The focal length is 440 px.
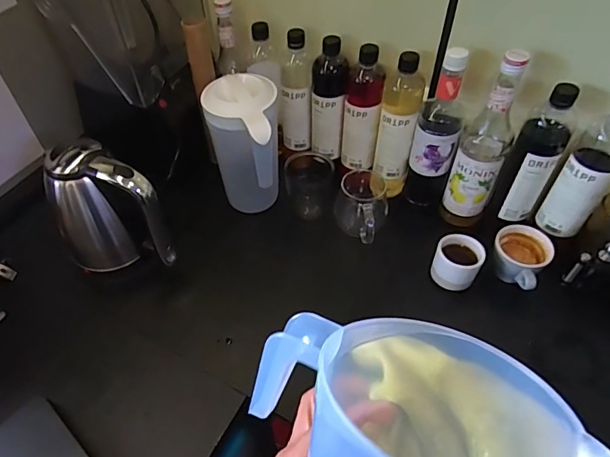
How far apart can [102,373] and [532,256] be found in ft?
2.32

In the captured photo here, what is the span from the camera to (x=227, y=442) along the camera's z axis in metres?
0.60

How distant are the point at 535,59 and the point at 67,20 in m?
0.73

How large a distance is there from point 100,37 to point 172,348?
54.1 centimetres

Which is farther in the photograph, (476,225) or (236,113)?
(476,225)

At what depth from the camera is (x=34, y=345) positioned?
0.68 metres

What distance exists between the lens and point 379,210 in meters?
0.81

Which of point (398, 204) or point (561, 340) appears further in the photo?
point (398, 204)

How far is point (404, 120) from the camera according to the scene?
2.463ft

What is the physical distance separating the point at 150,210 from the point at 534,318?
60.7cm

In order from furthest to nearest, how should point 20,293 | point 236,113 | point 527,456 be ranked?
point 20,293, point 236,113, point 527,456

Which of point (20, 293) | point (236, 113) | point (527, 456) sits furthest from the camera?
point (20, 293)

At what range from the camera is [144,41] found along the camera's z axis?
74.4 centimetres

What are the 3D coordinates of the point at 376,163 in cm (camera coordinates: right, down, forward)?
(13.2, -12.2, 84.4)

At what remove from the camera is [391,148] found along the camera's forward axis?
0.79 m

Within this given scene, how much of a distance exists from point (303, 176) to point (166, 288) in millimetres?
336

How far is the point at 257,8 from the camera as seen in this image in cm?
77.0

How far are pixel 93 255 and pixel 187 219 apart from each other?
222mm

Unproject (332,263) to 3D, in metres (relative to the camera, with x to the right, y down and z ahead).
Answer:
(0.050, 0.065, 0.828)

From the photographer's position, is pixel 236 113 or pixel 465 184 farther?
pixel 465 184

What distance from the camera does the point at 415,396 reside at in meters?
0.33

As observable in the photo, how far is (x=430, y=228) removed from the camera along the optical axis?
2.775 ft

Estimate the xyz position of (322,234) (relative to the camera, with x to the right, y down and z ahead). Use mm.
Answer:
(32, 11, 857)
